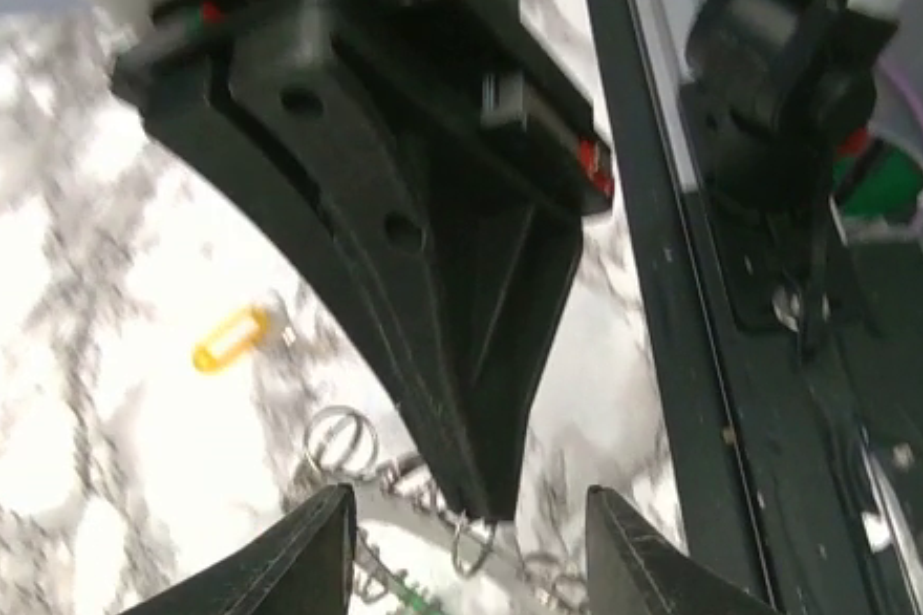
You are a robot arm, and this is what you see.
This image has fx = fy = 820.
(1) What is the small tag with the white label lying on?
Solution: The tag is lying on a white and grey marbled surface.
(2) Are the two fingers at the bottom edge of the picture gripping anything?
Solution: No, there is a gap between the two fingers and they don't appear to be gripping anything.
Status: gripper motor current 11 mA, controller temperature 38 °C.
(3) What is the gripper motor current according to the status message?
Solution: The gripper motor current is 11 mA.
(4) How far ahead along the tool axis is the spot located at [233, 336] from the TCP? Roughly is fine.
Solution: 245 millimetres
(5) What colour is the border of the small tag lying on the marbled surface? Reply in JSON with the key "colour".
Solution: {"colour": "yellow"}
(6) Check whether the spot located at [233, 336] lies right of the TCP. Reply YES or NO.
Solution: NO
